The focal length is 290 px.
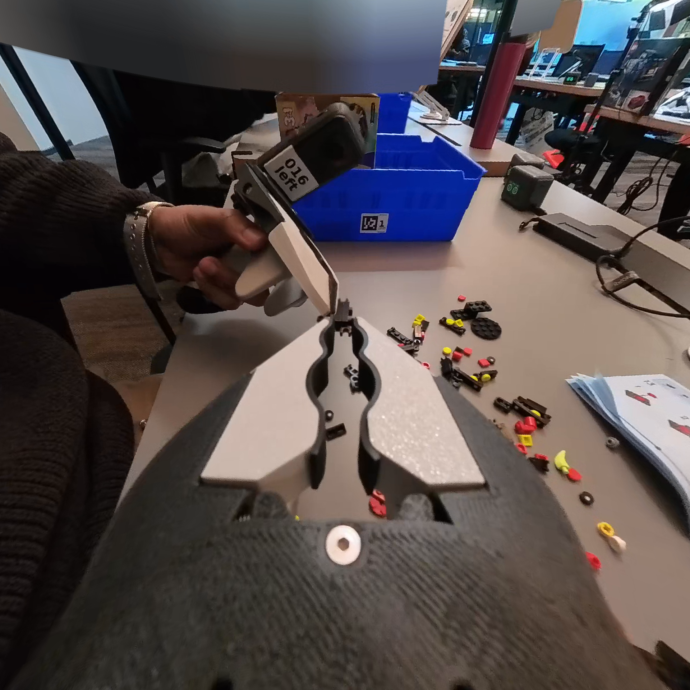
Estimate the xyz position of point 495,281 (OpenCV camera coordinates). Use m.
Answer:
(0.201, -0.085, 0.388)

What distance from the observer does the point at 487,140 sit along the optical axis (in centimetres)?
77.3

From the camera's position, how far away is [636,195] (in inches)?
58.77

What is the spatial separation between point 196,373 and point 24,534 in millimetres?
139

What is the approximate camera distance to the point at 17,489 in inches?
5.89

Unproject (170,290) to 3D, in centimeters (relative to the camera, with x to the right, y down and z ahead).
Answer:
(-89.8, -27.8, 149.0)

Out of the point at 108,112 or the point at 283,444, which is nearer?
the point at 283,444

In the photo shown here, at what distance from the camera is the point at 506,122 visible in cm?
322.8

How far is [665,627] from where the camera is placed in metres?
0.156

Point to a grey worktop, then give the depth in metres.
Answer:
[485, 284], 0.383 metres

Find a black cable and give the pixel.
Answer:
(638, 309)

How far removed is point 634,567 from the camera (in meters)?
0.174

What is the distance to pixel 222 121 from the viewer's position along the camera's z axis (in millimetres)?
863

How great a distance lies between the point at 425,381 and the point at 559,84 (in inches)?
108.89

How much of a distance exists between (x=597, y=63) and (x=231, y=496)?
601.9 cm

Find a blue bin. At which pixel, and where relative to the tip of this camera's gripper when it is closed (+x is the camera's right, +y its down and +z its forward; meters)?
(392, 201), offset (0.066, -0.184, 0.249)

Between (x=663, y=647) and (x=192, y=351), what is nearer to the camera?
(x=663, y=647)

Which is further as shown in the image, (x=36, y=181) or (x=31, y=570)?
(x=36, y=181)

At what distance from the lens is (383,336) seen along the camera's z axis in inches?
4.55

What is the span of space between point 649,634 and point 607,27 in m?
7.481
